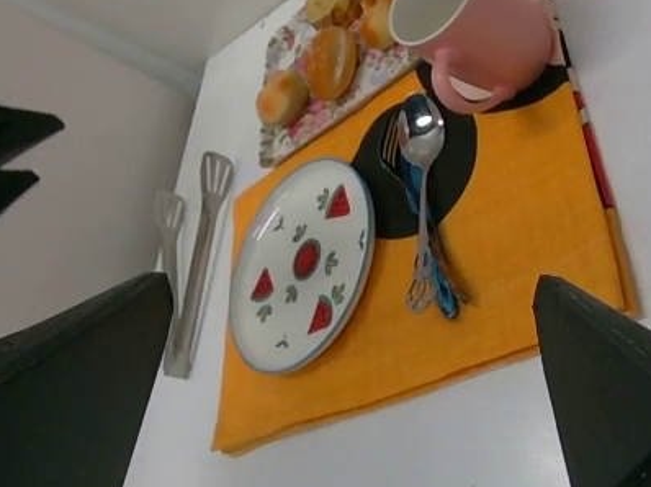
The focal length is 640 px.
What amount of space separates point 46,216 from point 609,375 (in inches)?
34.66

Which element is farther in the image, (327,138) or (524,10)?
(327,138)

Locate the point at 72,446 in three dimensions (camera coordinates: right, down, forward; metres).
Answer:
(-0.043, 0.034, 0.114)

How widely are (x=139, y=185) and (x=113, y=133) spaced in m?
0.085

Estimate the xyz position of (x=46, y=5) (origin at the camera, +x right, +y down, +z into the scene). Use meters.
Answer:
(-0.396, -0.339, 0.922)

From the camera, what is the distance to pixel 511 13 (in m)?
0.411

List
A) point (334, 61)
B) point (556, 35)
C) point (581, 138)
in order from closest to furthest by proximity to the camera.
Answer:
point (581, 138) → point (556, 35) → point (334, 61)

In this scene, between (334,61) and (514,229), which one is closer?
(514,229)

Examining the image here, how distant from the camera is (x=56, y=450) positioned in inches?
4.27

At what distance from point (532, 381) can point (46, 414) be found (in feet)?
1.098

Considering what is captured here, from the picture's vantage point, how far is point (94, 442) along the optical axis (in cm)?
12.1

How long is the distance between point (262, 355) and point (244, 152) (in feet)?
0.970

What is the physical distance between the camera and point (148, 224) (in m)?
0.961

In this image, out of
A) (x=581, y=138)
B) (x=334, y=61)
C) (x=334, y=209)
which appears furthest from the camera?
(x=334, y=61)

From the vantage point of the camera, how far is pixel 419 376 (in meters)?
0.450

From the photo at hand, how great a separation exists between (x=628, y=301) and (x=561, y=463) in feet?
0.324

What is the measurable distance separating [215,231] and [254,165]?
9.4cm

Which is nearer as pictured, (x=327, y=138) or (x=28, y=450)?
(x=28, y=450)

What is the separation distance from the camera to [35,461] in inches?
4.04

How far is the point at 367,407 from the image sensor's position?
48.3cm

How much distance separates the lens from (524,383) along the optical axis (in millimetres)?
391

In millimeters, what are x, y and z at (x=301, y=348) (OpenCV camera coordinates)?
(-19, 90, 558)

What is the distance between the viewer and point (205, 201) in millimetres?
790
